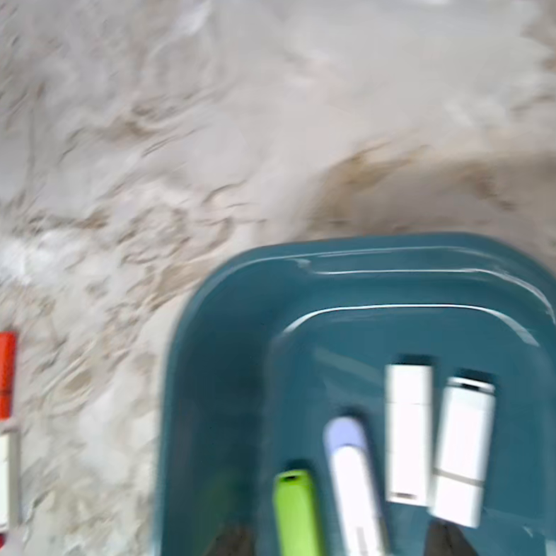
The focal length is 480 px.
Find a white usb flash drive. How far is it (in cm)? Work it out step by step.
Position in the image: (467, 402)
Endpoints: (436, 448), (487, 455)
Size in pixels = √((487 - 436)² + (455 - 448)²) = 51 px
Physical size ≈ 2.1 cm
Depth = focal length · physical size / size in pixels = 480 · 2.1 / 51 = 19.8 cm
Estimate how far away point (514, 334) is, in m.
0.203
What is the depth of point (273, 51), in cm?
27.8
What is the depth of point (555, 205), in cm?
20.9
